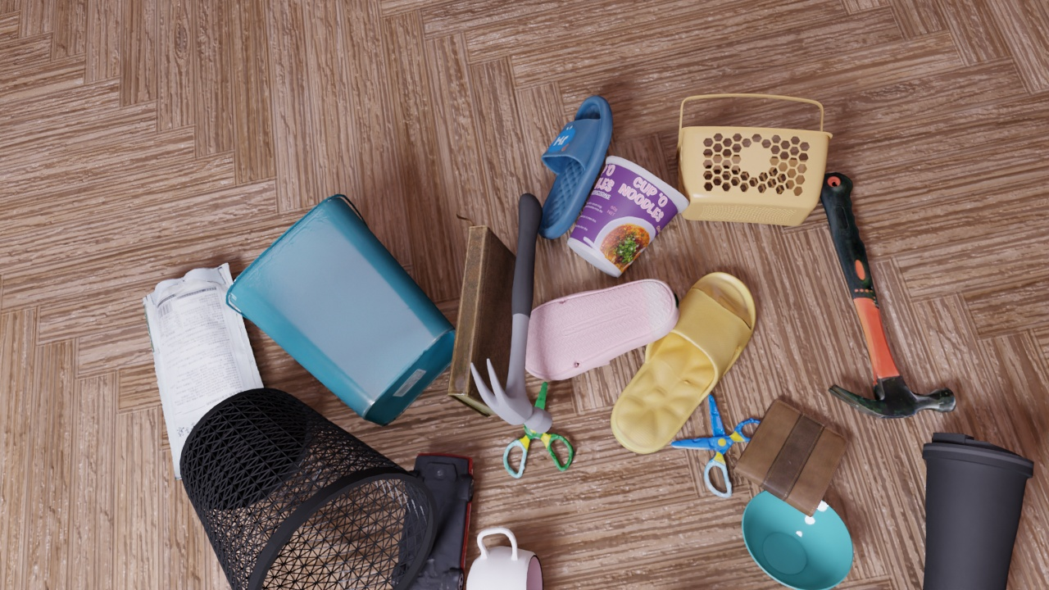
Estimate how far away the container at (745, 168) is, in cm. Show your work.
Edge pixels: (677, 157), (827, 157)
True size across the line of sight ≈ 19.5 cm
Size in pixels = 827 − 677 = 150 px
Focal length ≈ 750 px
Distance from the camera = focal length × true size ÷ size in pixels = 750 × 19.5 ÷ 150 = 97.5 cm
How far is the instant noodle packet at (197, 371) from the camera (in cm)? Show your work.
Edge pixels: (145, 295), (179, 479)
True size across the line of sight ≈ 25.4 cm
Size in pixels = √((179 − 145)² + (479 − 295)²) = 187 px
Distance from the camera = focal length × true size ÷ size in pixels = 750 × 25.4 ÷ 187 = 101.9 cm
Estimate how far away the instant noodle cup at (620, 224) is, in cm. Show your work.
Edge pixels: (652, 173), (592, 265)
True size across the line of sight ≈ 14.2 cm
Size in pixels = √((652 − 592)² + (265 − 173)²) = 110 px
Distance from the camera = focal length × true size ÷ size in pixels = 750 × 14.2 ÷ 110 = 96.8 cm
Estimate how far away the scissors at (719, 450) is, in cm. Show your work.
Edge pixels: (755, 418), (714, 495)
True size across the line of sight ≈ 10.6 cm
Size in pixels = √((755 − 714)² + (495 − 418)²) = 87 px
Distance from the camera = focal length × true size ÷ size in pixels = 750 × 10.6 ÷ 87 = 91.4 cm
